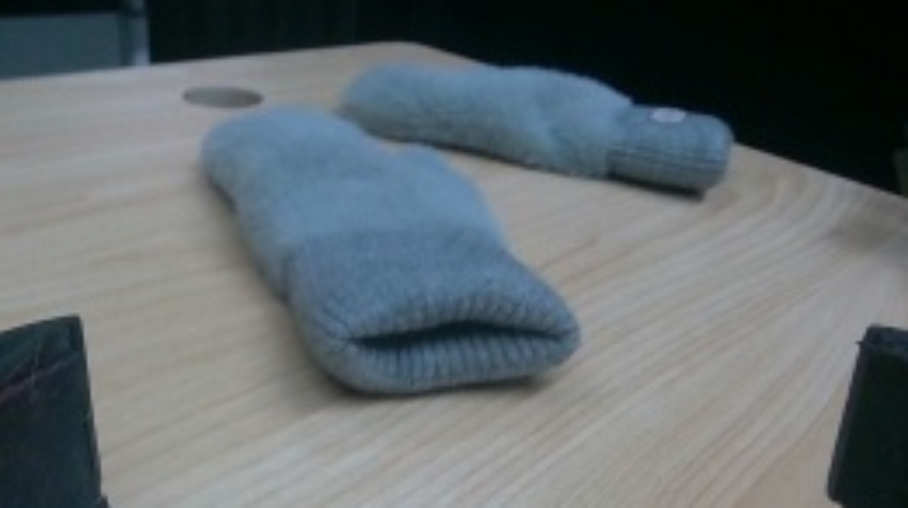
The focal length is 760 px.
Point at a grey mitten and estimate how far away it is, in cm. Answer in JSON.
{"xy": [544, 120], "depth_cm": 41.4}
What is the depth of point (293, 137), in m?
0.32
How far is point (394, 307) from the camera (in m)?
0.21
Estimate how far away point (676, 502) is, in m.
0.20
